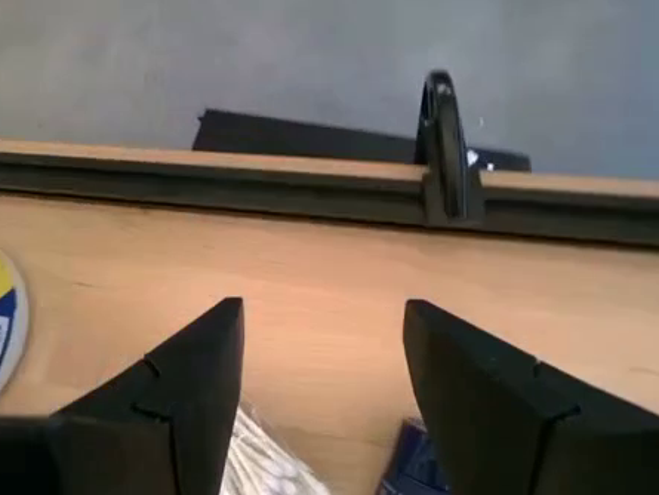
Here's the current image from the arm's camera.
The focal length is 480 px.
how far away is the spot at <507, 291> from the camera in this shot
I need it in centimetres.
23.1 centimetres
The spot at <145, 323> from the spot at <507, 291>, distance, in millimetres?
177 millimetres
